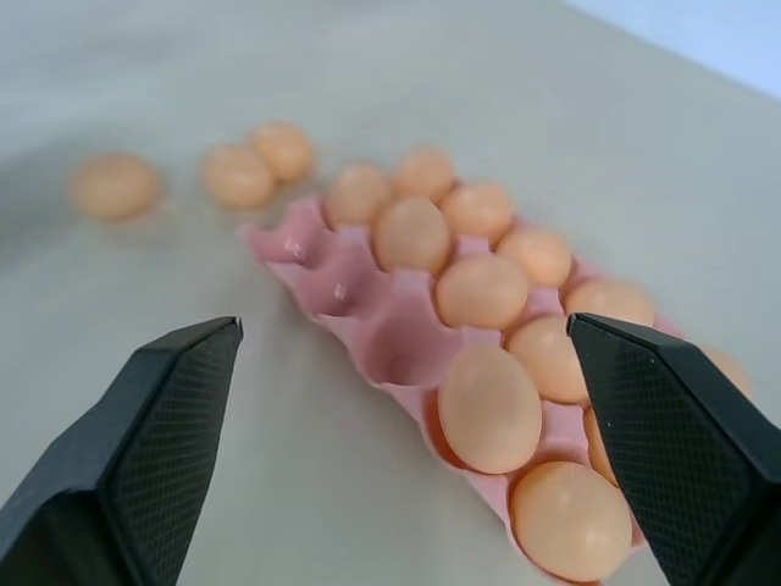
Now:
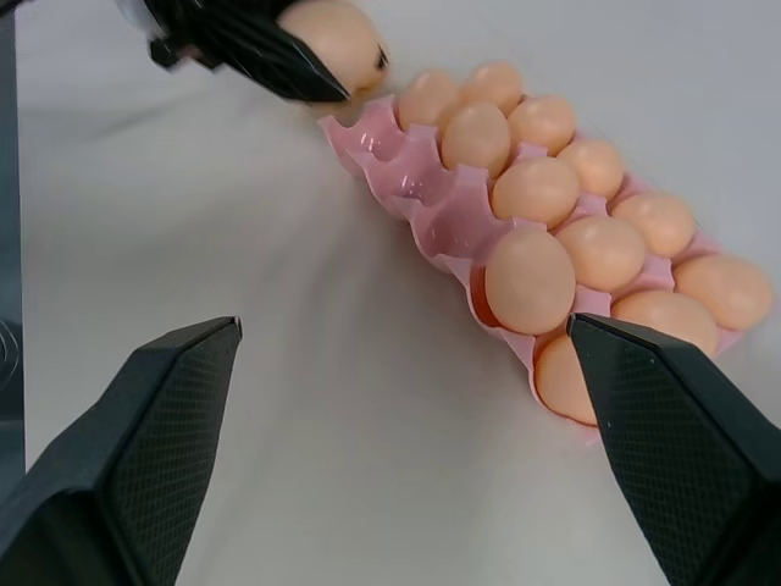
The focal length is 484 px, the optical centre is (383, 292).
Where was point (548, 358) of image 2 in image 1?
[524, 502]
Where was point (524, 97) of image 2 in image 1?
[455, 181]
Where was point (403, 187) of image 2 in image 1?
[336, 297]
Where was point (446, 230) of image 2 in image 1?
[389, 344]
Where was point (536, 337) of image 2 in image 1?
[507, 476]
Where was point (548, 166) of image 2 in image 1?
[493, 265]
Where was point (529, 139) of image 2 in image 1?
[467, 230]
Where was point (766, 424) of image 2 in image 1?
on the gripper
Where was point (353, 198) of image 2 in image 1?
[282, 311]
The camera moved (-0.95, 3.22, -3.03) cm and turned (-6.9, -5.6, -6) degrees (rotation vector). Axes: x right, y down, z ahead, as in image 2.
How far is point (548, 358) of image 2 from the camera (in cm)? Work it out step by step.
Same point in image 1: (524, 502)
Lens distortion: small
Corrected for the turn = (524, 502) rotated by (6.9, 5.6, 6) degrees = (549, 457)
Parallax in y = 457 - 358 = 99 px
Pixels from centre = 457 - 292 = 165 px
Depth = (focal length × move down - pixels from centre × move ahead) / parallax = (484 × 3.22 - 165 × (-3.03)) / 99 = (1558.48 - (-499.95)) / 99 = 2058.43 / 99 = 20.8 cm
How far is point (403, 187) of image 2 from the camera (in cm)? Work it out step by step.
Same point in image 1: (336, 297)
Lens distortion: small
Corrected for the turn = (336, 297) rotated by (6.9, 5.6, 6) degrees = (386, 236)
Parallax in y = 236 - 187 = 49 px
Pixels from centre = 236 - 292 = -56 px
Depth = (focal length × move down - pixels from centre × move ahead) / parallax = (484 × 3.22 - (-56) × (-3.03)) / 49 = (1558.48 - 169.68) / 49 = 1388.8 / 49 = 28.3 cm
